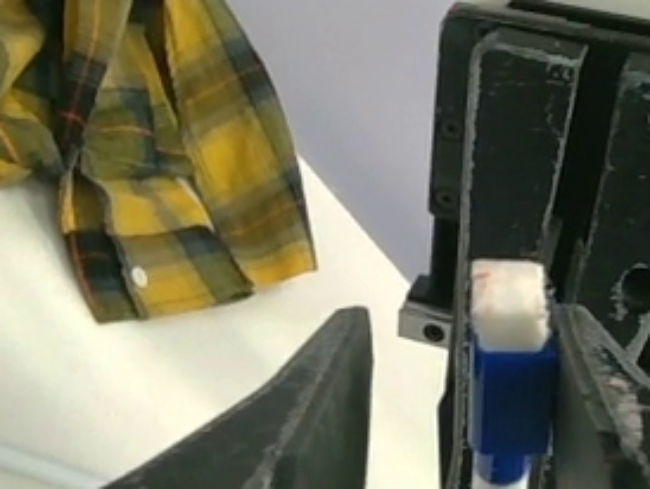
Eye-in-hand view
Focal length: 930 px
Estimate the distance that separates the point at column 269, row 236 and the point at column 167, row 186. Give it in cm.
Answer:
7.4 cm.
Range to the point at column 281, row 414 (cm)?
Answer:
10.0 cm.
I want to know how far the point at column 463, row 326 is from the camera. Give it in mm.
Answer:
205 mm.
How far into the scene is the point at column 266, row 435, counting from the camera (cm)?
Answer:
9.5 cm.
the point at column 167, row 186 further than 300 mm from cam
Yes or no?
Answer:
Yes.
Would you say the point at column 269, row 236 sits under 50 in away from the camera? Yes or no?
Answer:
Yes.
